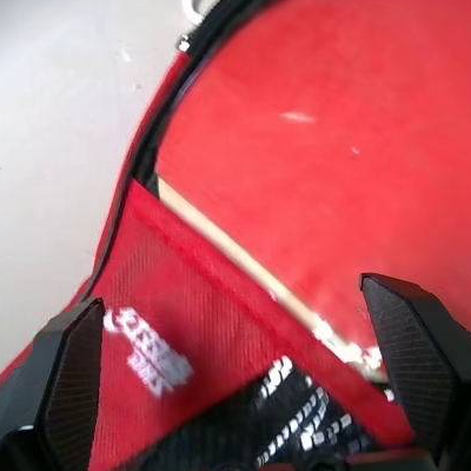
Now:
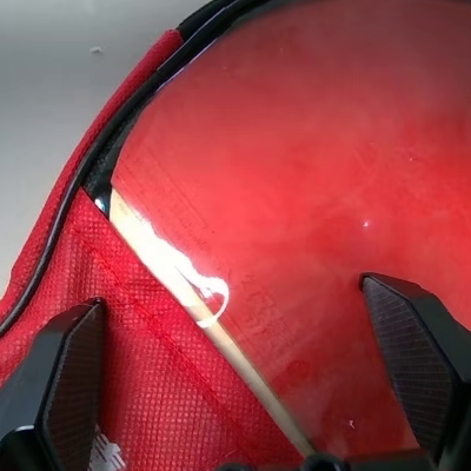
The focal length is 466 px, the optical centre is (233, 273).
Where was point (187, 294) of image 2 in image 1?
[253, 269]
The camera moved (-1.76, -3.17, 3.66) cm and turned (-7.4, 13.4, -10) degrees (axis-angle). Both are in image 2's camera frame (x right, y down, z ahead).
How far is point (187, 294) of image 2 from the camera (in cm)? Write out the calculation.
In image 1: (253, 269)
Lens distortion: small
Without the rotation = (253, 269) rotated by (7.4, -13.4, 10) degrees = (149, 202)
Shift in y = 202 - 294 = -92 px
Pixels from centre = 202 - 273 = -71 px
Depth = (focal length * move down - pixels from centre * move ahead) / shift = (466 * (-3.17) - (-71) * 3.66) / (-92) = (-1477.22 - (-259.86)) / (-92) = -1217.36 / (-92) = 13.2 cm
